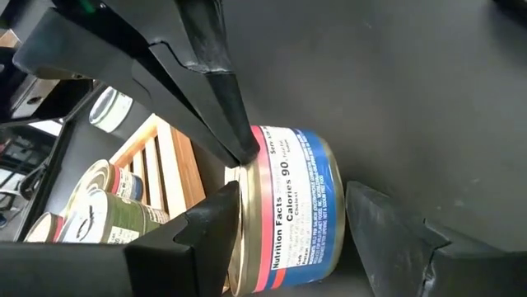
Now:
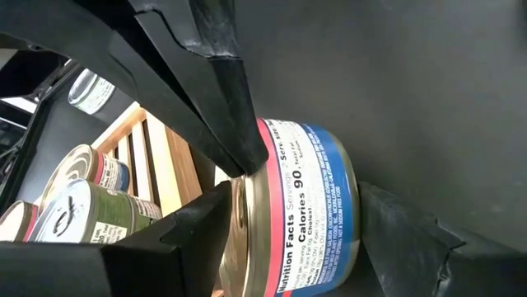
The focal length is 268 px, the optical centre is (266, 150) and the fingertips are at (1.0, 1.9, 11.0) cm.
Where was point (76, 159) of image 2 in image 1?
[96, 173]
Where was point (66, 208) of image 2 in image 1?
[87, 216]
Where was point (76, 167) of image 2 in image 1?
[95, 180]
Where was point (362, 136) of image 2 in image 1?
[350, 141]
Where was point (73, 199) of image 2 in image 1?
[93, 207]
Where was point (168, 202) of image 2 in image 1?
[175, 209]
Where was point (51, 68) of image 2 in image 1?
[82, 92]
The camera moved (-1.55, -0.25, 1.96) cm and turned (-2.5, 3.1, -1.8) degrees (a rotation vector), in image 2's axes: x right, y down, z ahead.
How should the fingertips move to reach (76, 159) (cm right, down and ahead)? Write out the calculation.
Same point in image 1: (96, 173)
Lens distortion: small
Without the rotation = (96, 173) rotated by (2.5, -3.1, 1.8) degrees = (75, 156)
Shift in y = 156 − 159 = -3 px, too small to triangulate
Estimated depth ≈ 27.1 cm
Right of the camera ≈ -19.5 cm
Down from the camera ≈ 0.9 cm
From the fingertips = (right, down, depth) − fingertips = (-19.5, 0.9, 27.1) − (1.0, 1.9, 11.0) = (-20.5, -1.0, 16.1) cm
Between the fingers? no
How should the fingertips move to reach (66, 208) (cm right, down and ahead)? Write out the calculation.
Same point in image 1: (87, 216)
Lens distortion: small
Without the rotation = (87, 216) rotated by (2.5, -3.1, 1.8) degrees = (65, 200)
Shift in y = 200 − 208 = -8 px, too small to triangulate
Estimated depth ≈ 19.5 cm
Right of the camera ≈ -14.8 cm
Down from the camera ≈ 4.2 cm
From the fingertips = (right, down, depth) − fingertips = (-14.8, 4.2, 19.5) − (1.0, 1.9, 11.0) = (-15.8, 2.3, 8.5) cm
Between the fingers? no
